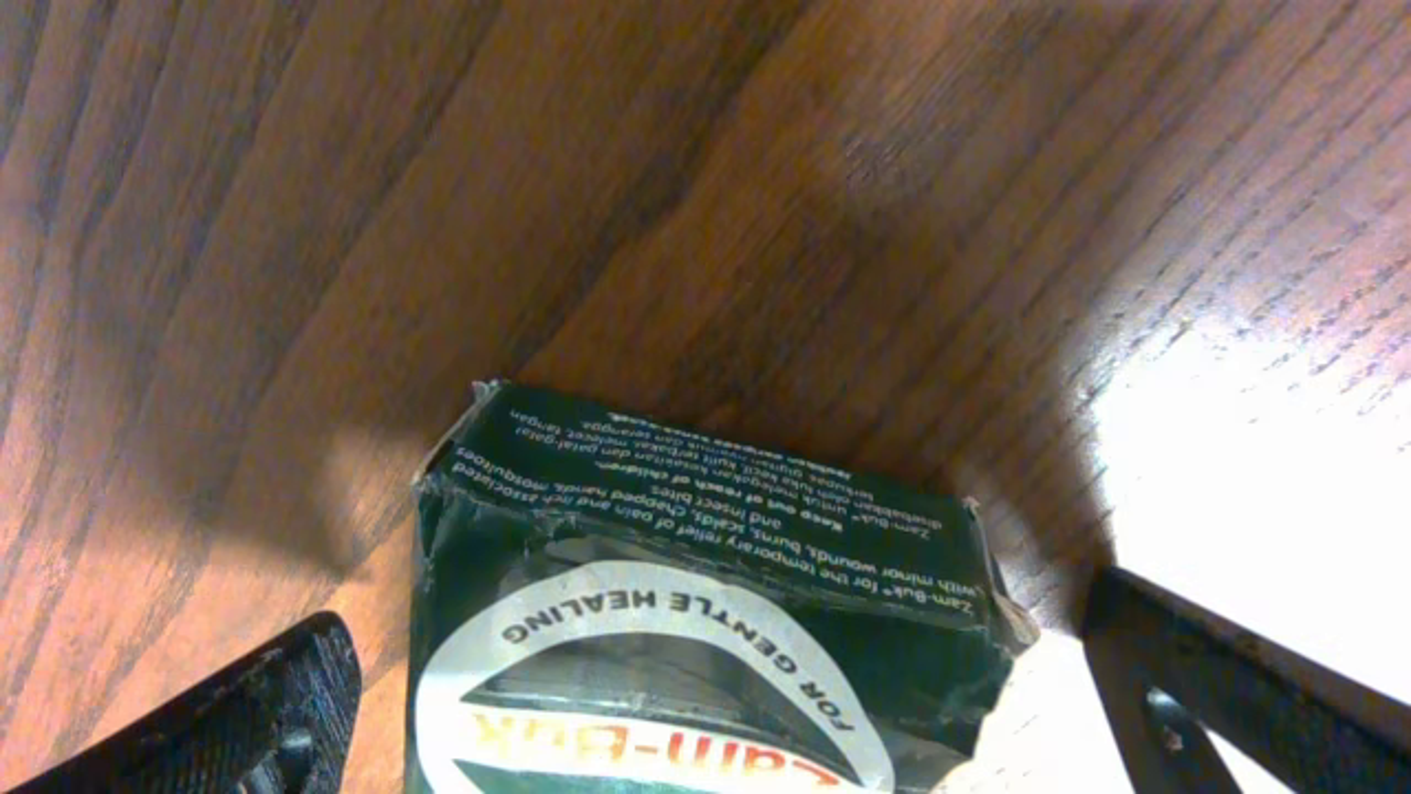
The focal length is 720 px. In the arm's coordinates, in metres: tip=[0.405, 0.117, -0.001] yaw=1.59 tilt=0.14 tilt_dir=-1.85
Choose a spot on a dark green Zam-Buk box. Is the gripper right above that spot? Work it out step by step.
Dark green Zam-Buk box: pixel (713, 618)
Going straight down, the gripper lands at: (697, 656)
Offset right in the image ≈ 0.003 m
Offset up in the image ≈ 0.020 m
Image right, in the arm's axes = (cos(yaw), sin(yaw)) = (cos(1.59), sin(1.59)) = (-0.019, 1.000)
Image up, in the arm's axes = (-sin(yaw), cos(yaw)) = (-1.000, -0.019)
Move = offset right * image right + offset up * image up = 0.003 * (-0.019, 1.000) + 0.020 * (-1.000, -0.019) = (-0.020, 0.003) m
New position = tip + move = (0.405, 0.117) + (-0.020, 0.003) = (0.385, 0.120) m
Length of the move = sqrt((-0.020)^2 + 0.003^2) = 0.02022 m
Lined up (within 0.02 m)? 0.02022 >= 0.02, so no
